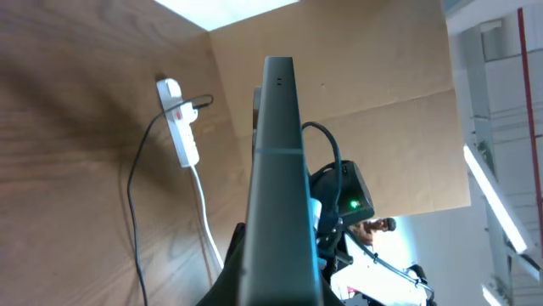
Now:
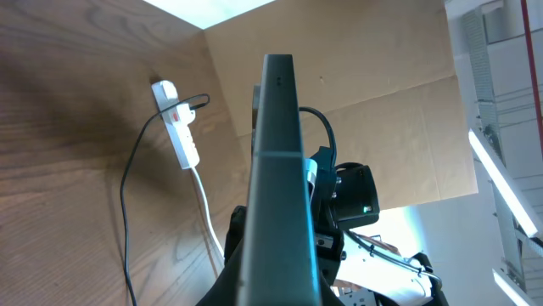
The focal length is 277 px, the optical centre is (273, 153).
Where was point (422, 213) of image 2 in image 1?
[416, 225]
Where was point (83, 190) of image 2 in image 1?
[85, 182]
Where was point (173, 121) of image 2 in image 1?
[176, 120]
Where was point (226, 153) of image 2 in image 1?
[225, 154]
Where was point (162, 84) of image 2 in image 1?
[167, 82]
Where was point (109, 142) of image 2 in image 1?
[113, 136]
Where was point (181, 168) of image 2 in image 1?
[180, 166]
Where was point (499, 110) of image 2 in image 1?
[494, 126]
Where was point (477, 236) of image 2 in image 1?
[467, 250]
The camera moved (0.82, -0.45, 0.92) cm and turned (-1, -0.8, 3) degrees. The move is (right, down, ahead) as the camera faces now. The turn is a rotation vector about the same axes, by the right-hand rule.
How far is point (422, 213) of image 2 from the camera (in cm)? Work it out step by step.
In image 1: (416, 225)
Lens distortion: small
With the camera's turn undone = (416, 225) rotated by (1, 0.8, -3) degrees = (424, 213)
Disparity in x = 424 − 422 = 2 px, too small to triangulate
Depth ≈ 359.3 cm
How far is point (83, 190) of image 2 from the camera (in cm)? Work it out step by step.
In image 1: (85, 182)
Lens distortion: small
With the camera's turn undone = (85, 182) rotated by (1, 0.8, -3) degrees = (93, 186)
Disparity in x = 93 − 83 = 10 px
Pixels from centre = 93 − 273 = -180 px
Depth = (focal length × move right − pixels from centre × move ahead) / disparity = (277 × 0.82 − (-180) × 0.92) / 10 = (227.14 − (-165.6)) / 10 = 392.74 / 10 = 39.3 cm
